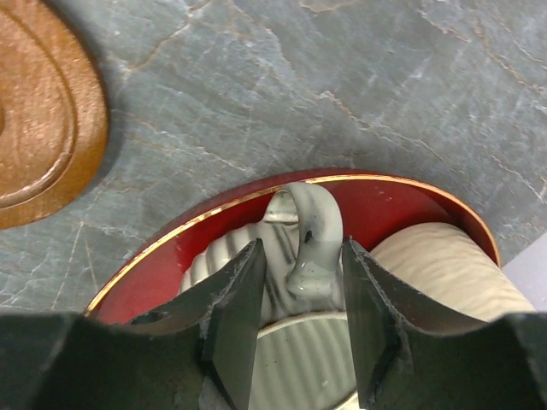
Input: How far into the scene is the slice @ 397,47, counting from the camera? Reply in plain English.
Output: I can't answer that: there isn't a slice in the photo.
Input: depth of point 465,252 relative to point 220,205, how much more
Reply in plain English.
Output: Estimated 3.6 cm.
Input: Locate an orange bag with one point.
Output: This image doesn't seem to have an orange bag in it.
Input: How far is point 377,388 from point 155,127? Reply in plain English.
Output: Estimated: 14.3 cm.
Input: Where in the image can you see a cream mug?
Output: 446,260
